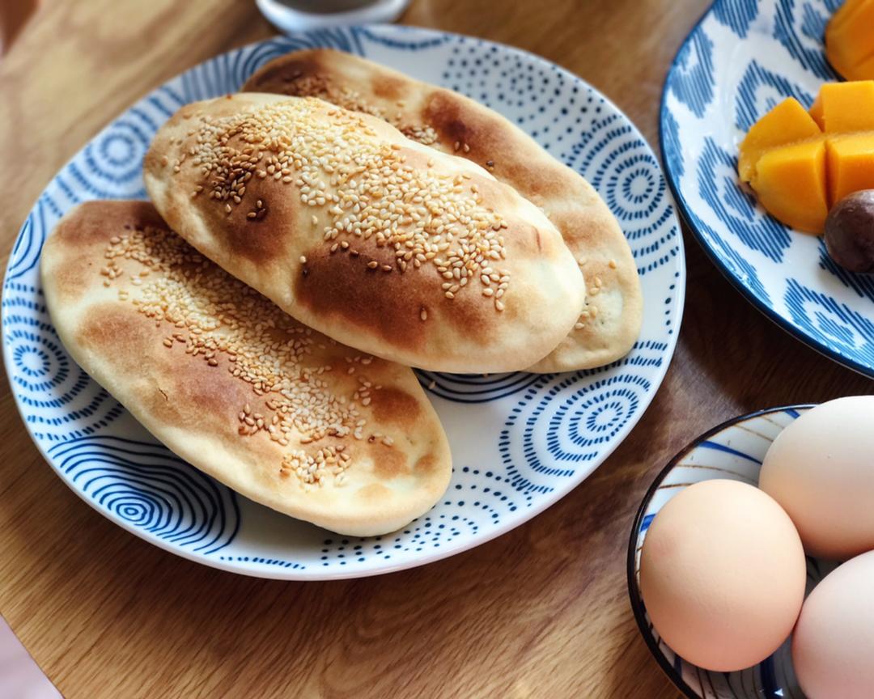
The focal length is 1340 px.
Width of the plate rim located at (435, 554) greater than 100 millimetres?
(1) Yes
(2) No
(1)
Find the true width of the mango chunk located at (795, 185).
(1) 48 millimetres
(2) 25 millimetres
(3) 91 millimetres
(2)
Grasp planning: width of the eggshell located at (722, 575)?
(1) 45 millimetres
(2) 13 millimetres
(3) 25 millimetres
(1)
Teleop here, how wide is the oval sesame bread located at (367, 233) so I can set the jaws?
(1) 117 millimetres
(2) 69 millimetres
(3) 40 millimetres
(2)
